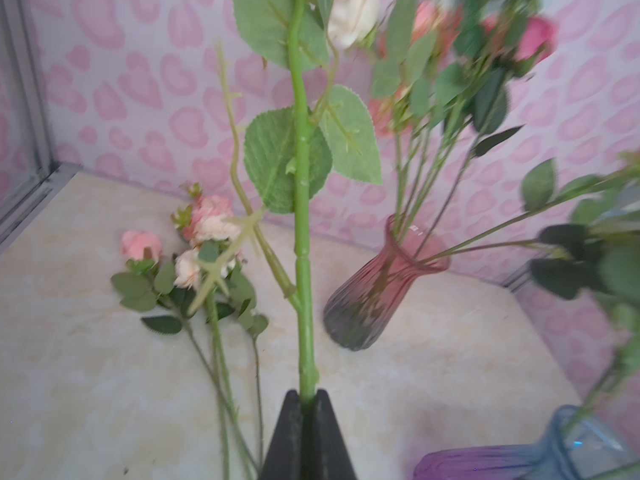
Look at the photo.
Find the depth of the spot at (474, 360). 60.4 centimeters.
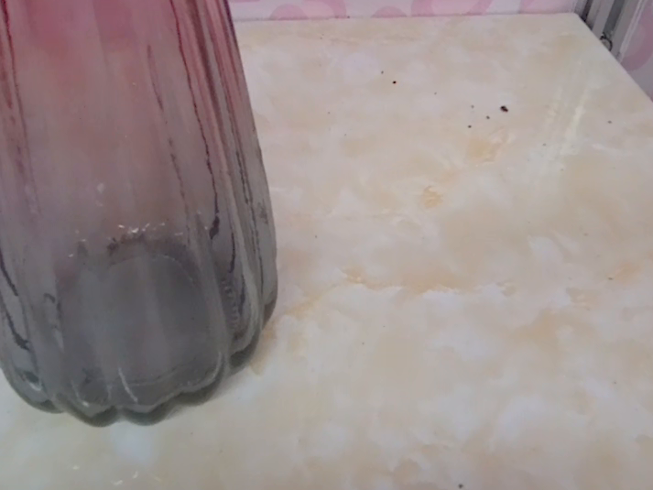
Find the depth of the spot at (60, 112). 14.1 centimeters.
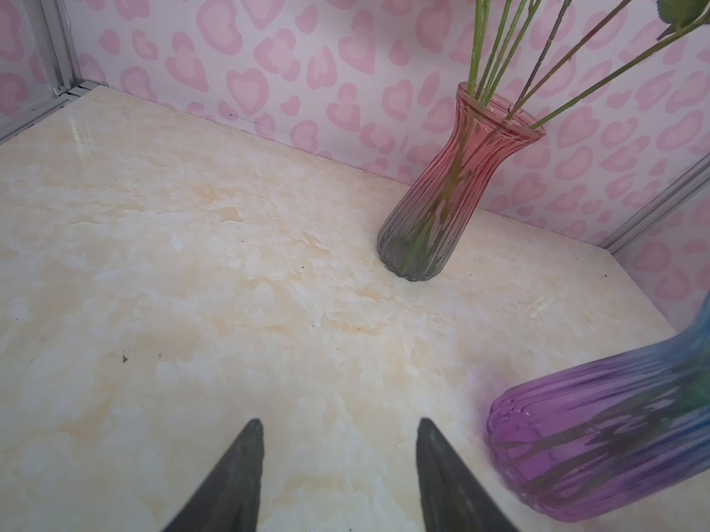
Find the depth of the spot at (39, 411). 19.8 centimeters.
